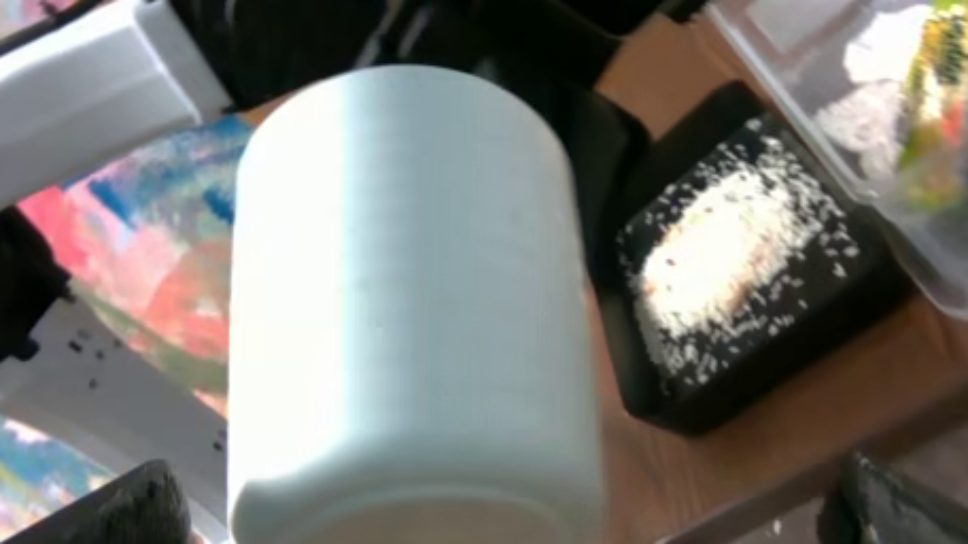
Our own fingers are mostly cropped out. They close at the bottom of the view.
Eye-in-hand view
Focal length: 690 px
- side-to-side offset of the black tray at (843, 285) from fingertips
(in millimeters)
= 191 to the right
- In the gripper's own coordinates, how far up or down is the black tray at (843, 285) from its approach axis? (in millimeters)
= 97 down
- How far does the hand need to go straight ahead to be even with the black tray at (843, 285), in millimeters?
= 269
